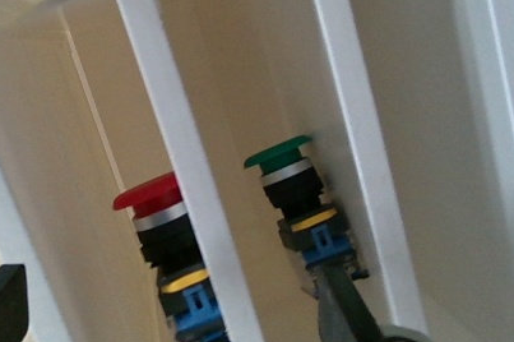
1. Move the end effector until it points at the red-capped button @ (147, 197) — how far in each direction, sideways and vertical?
Left: 1.3 cm, up: 2.1 cm.
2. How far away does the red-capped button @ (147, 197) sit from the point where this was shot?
20.4 cm.
